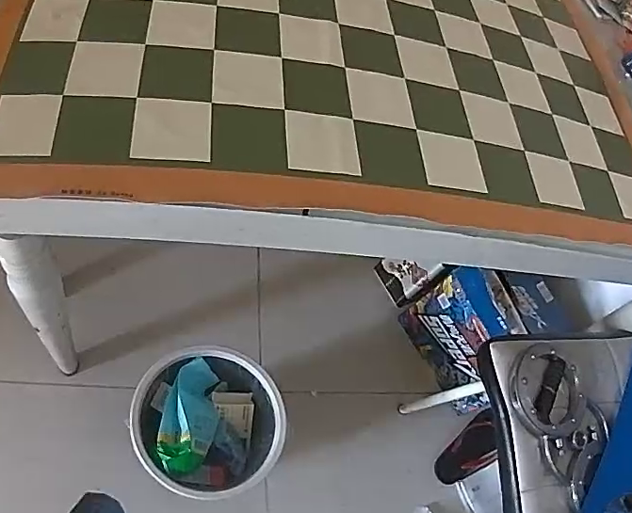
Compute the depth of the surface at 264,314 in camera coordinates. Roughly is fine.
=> About 4 feet.
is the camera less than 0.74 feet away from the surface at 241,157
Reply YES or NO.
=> NO.
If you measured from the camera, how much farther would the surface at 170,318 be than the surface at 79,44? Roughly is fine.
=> About 2 feet.
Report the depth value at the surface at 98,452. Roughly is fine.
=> About 3 feet.
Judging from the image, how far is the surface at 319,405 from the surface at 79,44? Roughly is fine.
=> About 3 feet.
